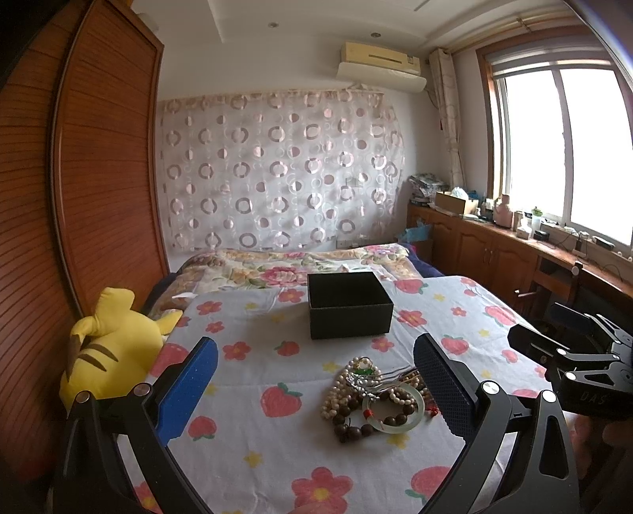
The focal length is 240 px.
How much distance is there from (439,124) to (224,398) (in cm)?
281.7

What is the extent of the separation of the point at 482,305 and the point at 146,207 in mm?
1378

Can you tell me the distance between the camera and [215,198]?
1948mm

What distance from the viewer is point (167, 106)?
4.990 ft

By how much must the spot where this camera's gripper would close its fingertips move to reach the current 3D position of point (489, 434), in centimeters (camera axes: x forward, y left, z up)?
(-9.0, -4.6, -0.9)

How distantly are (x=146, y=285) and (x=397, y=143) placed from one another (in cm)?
230.4

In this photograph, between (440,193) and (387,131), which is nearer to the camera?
(440,193)

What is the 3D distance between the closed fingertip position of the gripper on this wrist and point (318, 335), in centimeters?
23.7

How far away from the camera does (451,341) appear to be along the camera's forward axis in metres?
0.339

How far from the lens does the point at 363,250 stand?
1.540 metres

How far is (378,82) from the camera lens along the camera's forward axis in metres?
1.729

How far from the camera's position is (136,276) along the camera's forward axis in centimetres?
87.2

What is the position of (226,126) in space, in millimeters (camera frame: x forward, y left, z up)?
(1726, 771, 1227)

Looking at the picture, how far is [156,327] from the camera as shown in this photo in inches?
23.07

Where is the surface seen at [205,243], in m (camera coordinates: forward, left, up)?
(2.071, 1.012, 0.235)

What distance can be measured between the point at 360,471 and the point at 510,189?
2273 millimetres

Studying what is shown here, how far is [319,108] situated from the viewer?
1807mm

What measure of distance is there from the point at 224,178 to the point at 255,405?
203.7 centimetres

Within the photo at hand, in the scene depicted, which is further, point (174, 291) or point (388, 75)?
point (388, 75)

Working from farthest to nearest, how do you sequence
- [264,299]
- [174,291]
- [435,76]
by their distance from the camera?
1. [435,76]
2. [174,291]
3. [264,299]

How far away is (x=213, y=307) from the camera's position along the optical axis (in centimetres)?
45.1

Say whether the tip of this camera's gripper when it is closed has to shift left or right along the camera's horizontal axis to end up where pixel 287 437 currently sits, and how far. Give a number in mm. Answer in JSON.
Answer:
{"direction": "left", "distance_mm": 29}

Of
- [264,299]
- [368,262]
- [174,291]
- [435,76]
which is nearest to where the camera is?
[264,299]

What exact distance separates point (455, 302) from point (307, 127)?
1957 millimetres

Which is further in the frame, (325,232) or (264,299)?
(325,232)

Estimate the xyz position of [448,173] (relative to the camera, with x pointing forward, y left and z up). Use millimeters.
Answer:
(1988, -1293, 931)

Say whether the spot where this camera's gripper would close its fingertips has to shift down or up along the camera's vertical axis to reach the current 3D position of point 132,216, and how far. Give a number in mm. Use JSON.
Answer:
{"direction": "up", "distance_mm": 272}
